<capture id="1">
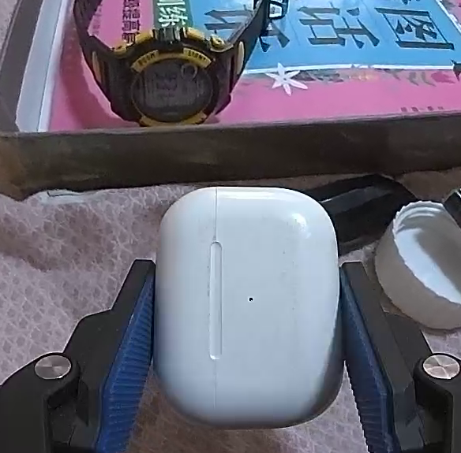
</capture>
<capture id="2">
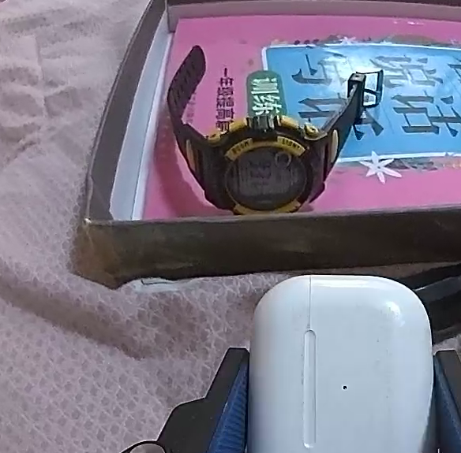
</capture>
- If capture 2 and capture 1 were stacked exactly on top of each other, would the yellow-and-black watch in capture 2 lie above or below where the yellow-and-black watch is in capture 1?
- below
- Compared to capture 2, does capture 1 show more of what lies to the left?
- no
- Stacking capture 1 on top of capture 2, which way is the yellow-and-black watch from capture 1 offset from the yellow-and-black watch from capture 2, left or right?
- left
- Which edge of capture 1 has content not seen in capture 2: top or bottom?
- bottom
